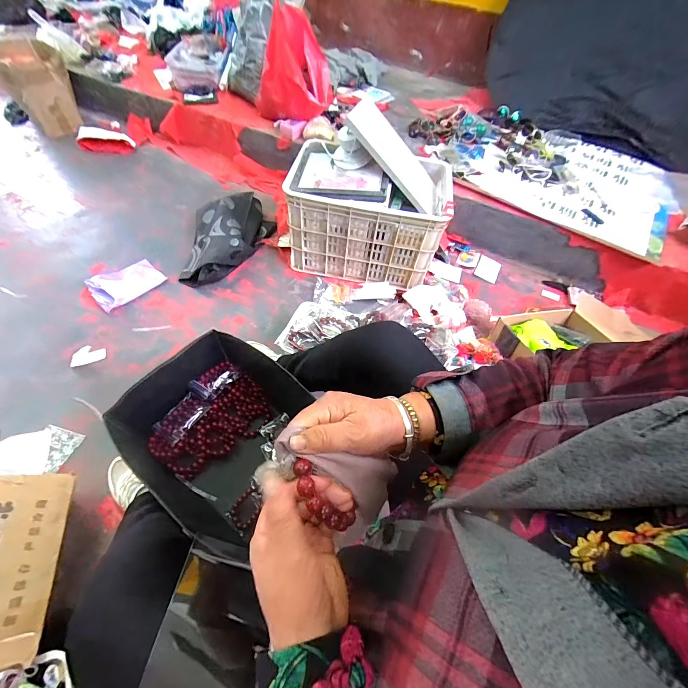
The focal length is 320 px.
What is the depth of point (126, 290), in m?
1.025
